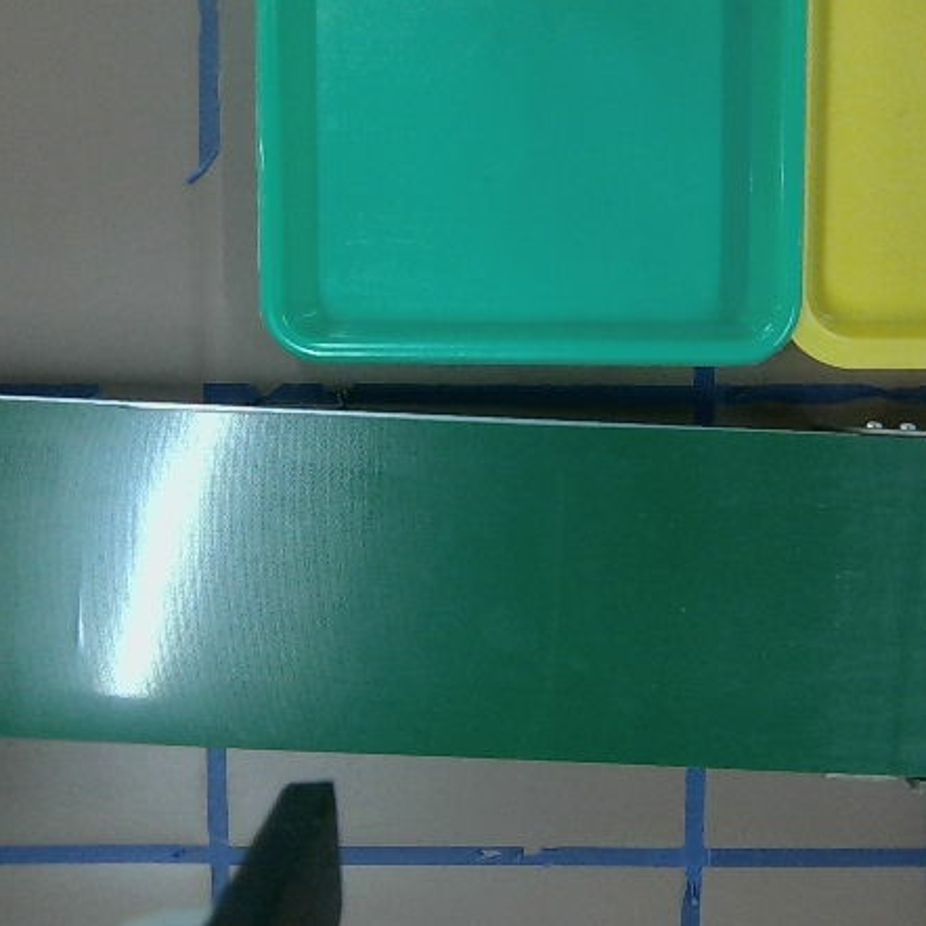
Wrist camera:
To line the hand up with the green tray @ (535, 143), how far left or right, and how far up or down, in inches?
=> Left by 0.9 inches and up by 6.6 inches.
